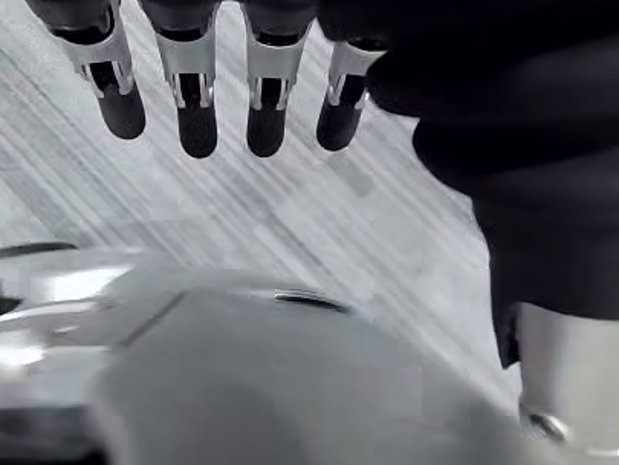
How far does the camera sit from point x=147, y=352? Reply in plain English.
Roughly 6.6 in from the viewpoint.

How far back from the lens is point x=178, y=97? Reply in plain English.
Looks like 6.4 in.

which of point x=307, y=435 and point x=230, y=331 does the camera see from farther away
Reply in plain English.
Point x=230, y=331 is deeper.

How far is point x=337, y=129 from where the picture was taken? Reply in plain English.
The camera is 6.3 in from point x=337, y=129.

